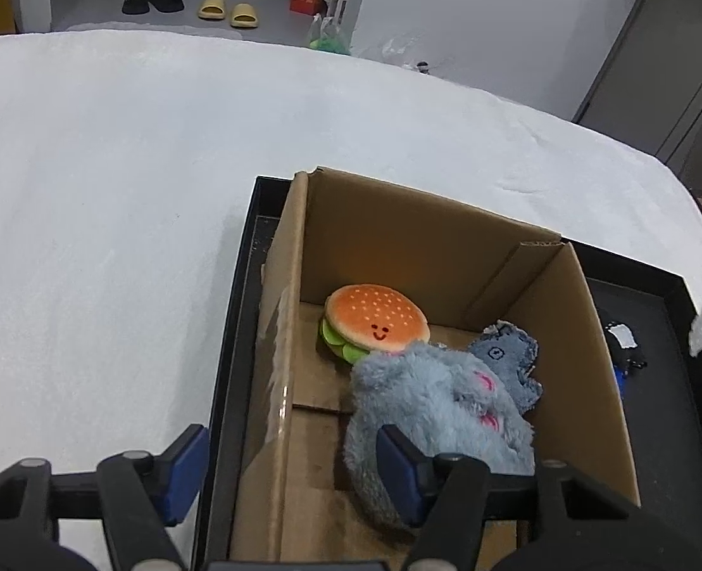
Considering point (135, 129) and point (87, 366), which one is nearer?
point (87, 366)

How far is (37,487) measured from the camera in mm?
70

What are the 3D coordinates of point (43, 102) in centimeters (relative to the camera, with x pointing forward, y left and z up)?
(37.3, 29.8, 19.1)

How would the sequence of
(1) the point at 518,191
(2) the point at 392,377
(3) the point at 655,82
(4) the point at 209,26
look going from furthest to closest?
(4) the point at 209,26 → (3) the point at 655,82 → (1) the point at 518,191 → (2) the point at 392,377

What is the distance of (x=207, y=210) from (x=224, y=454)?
18.4 cm

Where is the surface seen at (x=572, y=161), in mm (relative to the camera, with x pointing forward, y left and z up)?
(552, -291, 163)

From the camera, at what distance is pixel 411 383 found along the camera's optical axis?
0.642ft

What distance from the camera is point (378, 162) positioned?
1.389ft

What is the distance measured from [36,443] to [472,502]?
21.9cm

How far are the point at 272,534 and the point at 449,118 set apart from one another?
50.4 cm

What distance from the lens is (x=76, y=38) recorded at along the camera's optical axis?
469 millimetres

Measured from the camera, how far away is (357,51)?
4.583 ft

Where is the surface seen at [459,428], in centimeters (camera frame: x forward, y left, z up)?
(17.9, -4.4, -5.6)

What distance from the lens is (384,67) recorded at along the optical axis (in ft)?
1.873

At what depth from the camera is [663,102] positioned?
1.149m

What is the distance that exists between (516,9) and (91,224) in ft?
4.978

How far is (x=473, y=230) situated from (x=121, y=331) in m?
0.204

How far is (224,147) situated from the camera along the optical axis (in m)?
0.383

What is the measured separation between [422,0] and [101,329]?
4.734ft

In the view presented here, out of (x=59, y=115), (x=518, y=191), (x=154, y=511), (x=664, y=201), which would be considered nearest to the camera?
(x=154, y=511)

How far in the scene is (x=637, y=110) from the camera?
4.181 feet

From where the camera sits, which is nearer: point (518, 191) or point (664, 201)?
point (518, 191)

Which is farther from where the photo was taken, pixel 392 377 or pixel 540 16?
pixel 540 16
